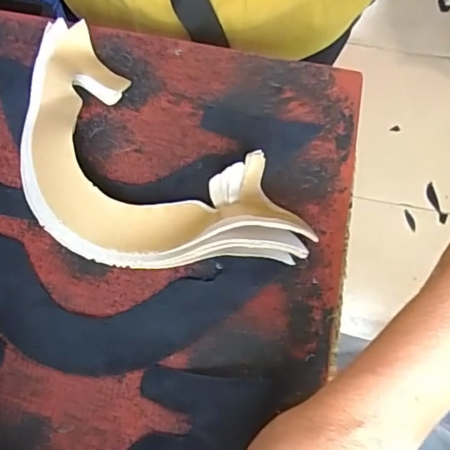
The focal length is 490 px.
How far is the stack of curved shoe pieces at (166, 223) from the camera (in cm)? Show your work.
Opposite edges: (36, 58), (307, 256)
Physical size ≈ 24.3 cm
Size in the image = √((307 − 36)² + (256 − 58)²) = 336 px
Distance from the camera = focal length × physical size ÷ size in the image = 490 × 24.3 ÷ 336 = 35.4 cm
